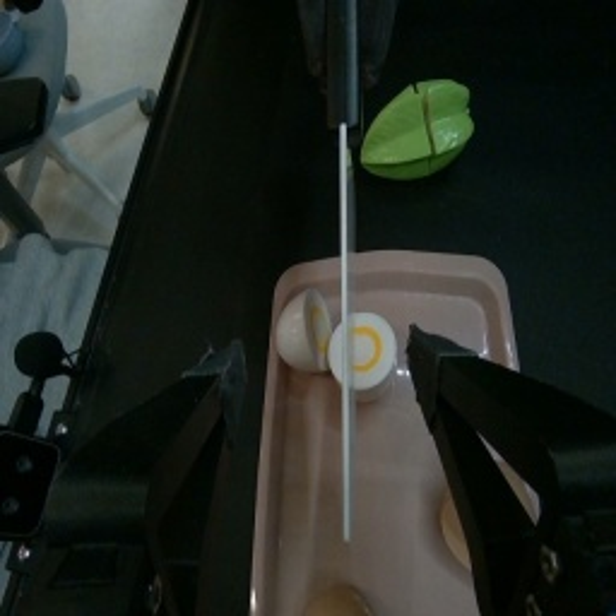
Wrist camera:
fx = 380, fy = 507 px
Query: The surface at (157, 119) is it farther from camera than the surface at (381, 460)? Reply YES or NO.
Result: YES
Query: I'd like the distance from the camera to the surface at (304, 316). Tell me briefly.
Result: I'd say 22.0 cm.
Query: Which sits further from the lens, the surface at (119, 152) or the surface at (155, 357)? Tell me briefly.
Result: The farther one is the surface at (119, 152).
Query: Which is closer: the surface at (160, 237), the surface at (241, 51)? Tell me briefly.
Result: The surface at (160, 237) is in front.
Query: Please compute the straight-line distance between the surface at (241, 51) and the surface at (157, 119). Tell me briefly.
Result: They're about 9.9 cm apart.
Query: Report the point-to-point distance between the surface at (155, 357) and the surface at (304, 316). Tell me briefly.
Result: 12.5 cm
